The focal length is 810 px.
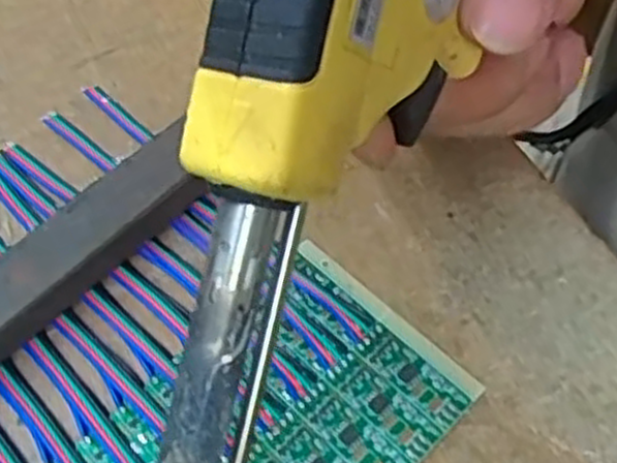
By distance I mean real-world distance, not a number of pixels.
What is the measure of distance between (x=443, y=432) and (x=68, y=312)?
0.360ft

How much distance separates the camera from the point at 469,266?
256 millimetres

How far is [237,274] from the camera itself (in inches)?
6.63

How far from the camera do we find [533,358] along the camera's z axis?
0.794ft

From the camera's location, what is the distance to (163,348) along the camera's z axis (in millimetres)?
235

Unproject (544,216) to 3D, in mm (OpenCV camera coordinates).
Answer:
(71, -5, 265)

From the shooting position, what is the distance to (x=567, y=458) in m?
0.229

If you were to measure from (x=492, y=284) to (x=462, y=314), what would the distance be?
0.014 metres

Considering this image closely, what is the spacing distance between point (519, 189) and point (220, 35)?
0.141 metres

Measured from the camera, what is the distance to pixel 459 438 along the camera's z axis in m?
0.229

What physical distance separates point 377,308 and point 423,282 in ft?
0.057

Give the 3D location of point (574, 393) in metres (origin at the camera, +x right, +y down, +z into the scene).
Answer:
(0.070, 0.043, 0.238)

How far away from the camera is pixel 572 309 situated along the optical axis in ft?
0.822

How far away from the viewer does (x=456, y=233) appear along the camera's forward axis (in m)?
0.262

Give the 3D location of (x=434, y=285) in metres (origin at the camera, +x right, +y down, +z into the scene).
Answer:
(0.036, 0.015, 0.252)

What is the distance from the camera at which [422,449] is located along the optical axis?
0.226 metres
